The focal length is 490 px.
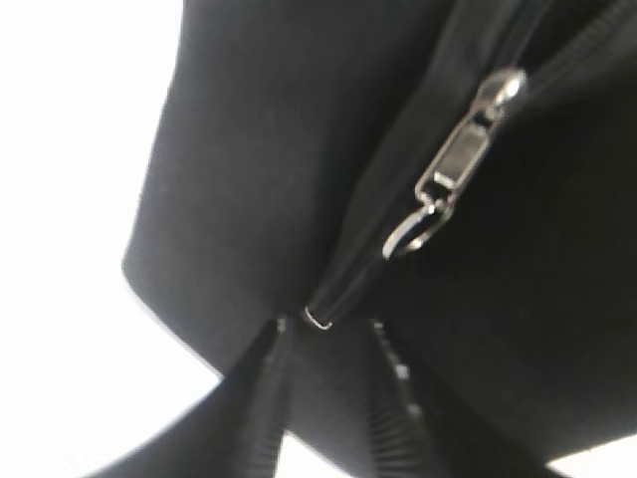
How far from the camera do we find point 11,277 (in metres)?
0.205

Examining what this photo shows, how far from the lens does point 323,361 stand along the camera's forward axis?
0.180 metres
